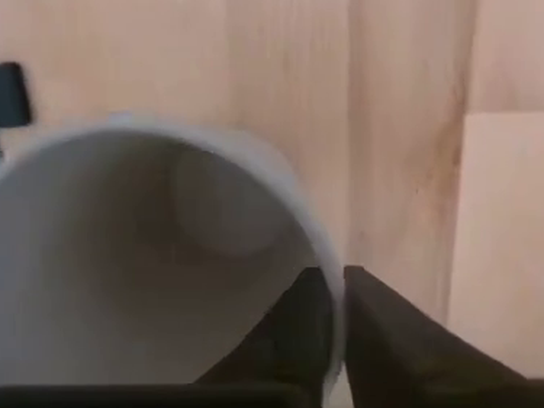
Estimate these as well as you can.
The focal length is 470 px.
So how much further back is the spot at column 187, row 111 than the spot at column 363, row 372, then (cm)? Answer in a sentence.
The spot at column 187, row 111 is more remote from the camera than the spot at column 363, row 372 by 11.1 centimeters.
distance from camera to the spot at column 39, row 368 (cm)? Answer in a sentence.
From the look of it, the spot at column 39, row 368 is 11.6 centimeters from the camera.
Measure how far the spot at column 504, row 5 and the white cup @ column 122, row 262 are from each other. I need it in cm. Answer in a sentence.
The distance separating the spot at column 504, row 5 and the white cup @ column 122, row 262 is roughly 16.2 centimeters.
